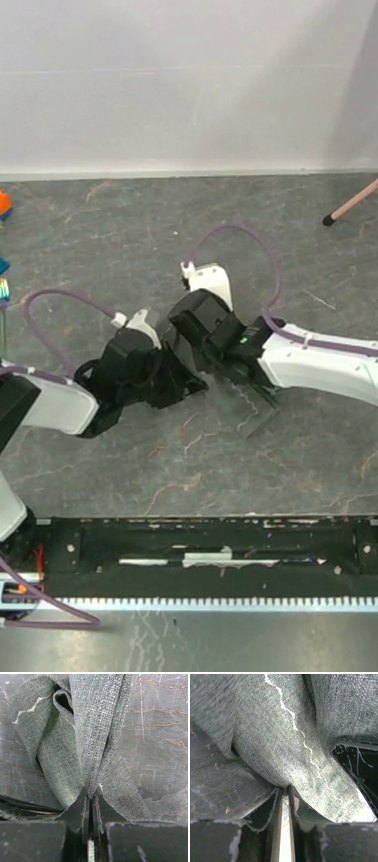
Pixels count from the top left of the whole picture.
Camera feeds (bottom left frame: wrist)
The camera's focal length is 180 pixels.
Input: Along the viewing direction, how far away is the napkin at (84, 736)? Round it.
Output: 13 cm or so.
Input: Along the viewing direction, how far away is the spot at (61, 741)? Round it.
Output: 19 cm or so.
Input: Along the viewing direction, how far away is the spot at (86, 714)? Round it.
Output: 13 cm or so.
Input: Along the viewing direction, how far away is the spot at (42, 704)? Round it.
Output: 17 cm or so.
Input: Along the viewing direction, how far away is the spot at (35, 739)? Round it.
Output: 18 cm or so.
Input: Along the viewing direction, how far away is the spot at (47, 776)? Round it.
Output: 19 cm or so.
